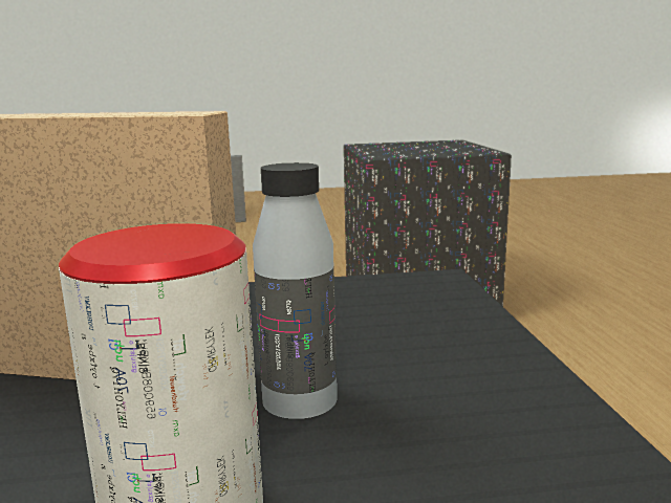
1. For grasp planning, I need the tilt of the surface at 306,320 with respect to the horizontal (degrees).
90°
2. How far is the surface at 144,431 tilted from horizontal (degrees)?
90°
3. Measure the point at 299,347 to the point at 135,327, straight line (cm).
13 centimeters
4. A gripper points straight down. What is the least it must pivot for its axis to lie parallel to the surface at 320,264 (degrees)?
0°
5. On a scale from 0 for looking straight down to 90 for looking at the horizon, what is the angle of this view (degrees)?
74°
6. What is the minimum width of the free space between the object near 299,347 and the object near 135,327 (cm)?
5 centimeters
